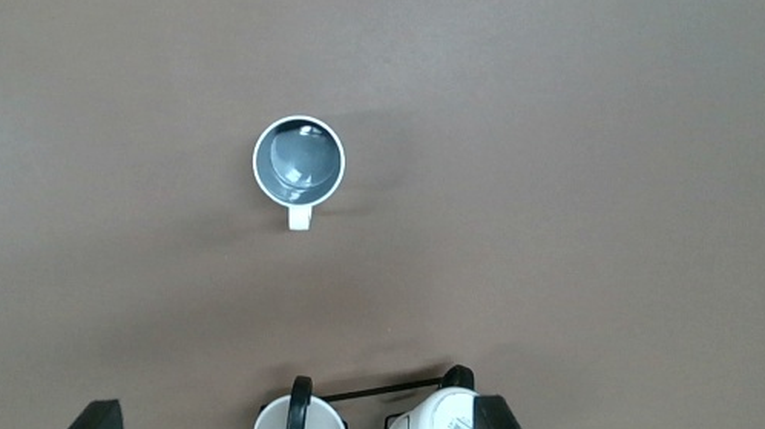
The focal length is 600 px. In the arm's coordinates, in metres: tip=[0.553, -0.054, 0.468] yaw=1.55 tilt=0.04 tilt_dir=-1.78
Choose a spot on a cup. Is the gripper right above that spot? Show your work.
Cup: pixel (298, 155)
Going straight down, the gripper lands at: (339, 201)
Gap right in the image ≈ -0.040 m
Gap up in the image ≈ 0.049 m
Image right, in the arm's axes = (cos(yaw), sin(yaw)) = (cos(1.55), sin(1.55)) = (0.021, 1.000)
Image up, in the arm's axes = (-sin(yaw), cos(yaw)) = (-1.000, 0.021)
Move = gap right × image right + gap up × image up = -0.040 × (0.021, 1.000) + 0.049 × (-1.000, 0.021) = (-0.050, -0.039) m
New position = tip + move = (0.553, -0.054) + (-0.050, -0.039) = (0.503, -0.093) m
Distance to move = √((-0.050)² + (-0.039)²) = 0.063 m
Lined up (within 0.02 m)? 0.063 ≥ 0.02, so no
